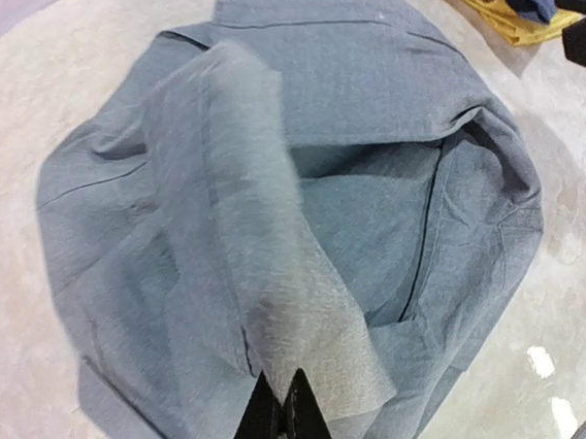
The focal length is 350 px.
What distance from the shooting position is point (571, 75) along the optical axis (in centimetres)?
31.9

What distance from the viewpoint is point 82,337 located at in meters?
0.211

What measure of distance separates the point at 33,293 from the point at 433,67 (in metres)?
0.353

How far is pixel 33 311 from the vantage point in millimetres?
222

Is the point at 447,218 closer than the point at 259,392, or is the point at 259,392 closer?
the point at 259,392

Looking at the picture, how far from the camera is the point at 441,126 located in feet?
0.646

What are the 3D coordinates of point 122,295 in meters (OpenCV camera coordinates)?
(-0.116, 0.053, 0.217)

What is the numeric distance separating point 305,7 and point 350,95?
10.4cm

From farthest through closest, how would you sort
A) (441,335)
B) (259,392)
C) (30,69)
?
(30,69) > (441,335) > (259,392)

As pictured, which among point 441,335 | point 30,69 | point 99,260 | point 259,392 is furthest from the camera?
point 30,69

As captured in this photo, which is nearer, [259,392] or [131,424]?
[259,392]

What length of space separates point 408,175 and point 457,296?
9.4 cm

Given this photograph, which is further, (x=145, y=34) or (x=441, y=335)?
(x=145, y=34)

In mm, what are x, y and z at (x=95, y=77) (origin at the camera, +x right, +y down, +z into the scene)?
(-189, -134, 280)

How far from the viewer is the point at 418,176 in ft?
0.817

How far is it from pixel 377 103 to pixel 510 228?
0.446ft

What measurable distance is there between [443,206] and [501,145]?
0.207ft

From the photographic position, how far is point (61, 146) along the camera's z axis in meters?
0.242

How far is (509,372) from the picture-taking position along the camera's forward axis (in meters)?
0.229

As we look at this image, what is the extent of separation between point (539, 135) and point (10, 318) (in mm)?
516

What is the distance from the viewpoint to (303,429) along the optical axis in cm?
6.5

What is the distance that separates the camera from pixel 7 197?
244 millimetres

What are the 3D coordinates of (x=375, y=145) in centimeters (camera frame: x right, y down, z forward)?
(6.1, -5.4, 25.1)
